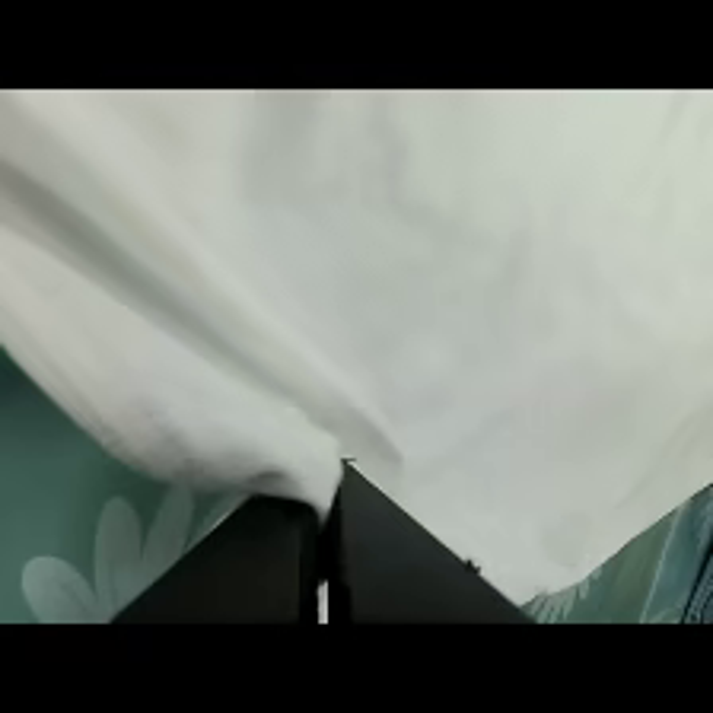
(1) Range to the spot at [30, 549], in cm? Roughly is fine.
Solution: About 18 cm.
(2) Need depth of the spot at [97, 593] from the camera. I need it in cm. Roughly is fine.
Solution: I'd say 19 cm.
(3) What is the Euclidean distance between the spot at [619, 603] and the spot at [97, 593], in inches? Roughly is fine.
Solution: approx 17 in
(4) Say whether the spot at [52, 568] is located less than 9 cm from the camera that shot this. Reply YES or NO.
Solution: NO.
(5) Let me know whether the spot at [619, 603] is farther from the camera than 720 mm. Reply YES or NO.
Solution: NO.
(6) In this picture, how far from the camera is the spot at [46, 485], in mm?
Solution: Roughly 174 mm from the viewpoint.
